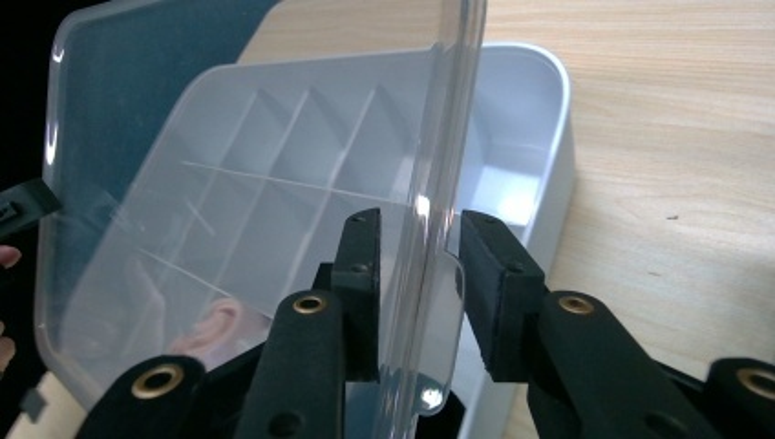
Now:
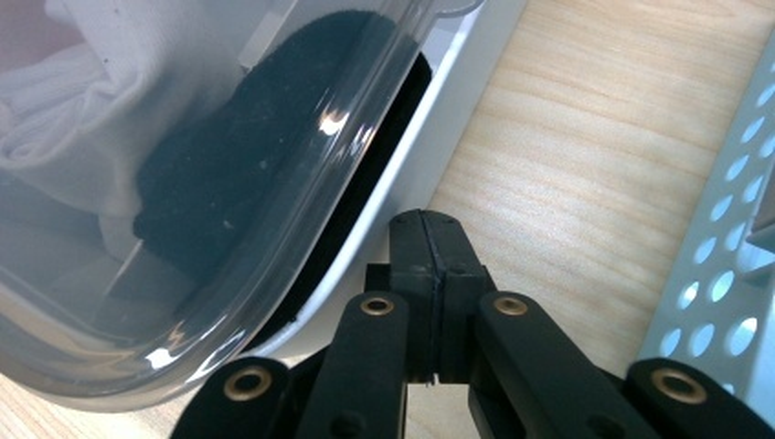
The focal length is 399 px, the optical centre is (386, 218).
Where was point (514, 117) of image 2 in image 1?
hidden
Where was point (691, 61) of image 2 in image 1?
[736, 285]
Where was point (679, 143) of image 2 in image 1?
hidden
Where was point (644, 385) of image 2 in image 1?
on the gripper
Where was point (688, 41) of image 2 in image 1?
[730, 263]
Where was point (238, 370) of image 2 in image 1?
on the gripper
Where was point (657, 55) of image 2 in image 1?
[699, 279]
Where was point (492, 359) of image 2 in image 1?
on the gripper
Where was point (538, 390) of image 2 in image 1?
on the gripper
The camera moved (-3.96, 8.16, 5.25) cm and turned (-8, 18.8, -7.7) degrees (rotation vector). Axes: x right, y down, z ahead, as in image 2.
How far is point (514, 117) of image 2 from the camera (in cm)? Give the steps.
Same point in image 1: hidden, so can't triangulate
Depth ≈ 16.5 cm
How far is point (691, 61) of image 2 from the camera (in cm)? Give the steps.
Same point in image 1: (736, 285)
Lens distortion: small
Corrected for the turn = (736, 285) rotated by (8, -18.8, 7.7) degrees = (542, 251)
Parallax in y = 251 - 61 = 190 px
Pixels from centre = 251 - 218 = 33 px
Depth = (focal length * move down - pixels from centre * move ahead) / parallax = (399 * 8.16 - 33 * 5.25) / 190 = (3255.84 - 173.25) / 190 = 3082.59 / 190 = 16.2 cm
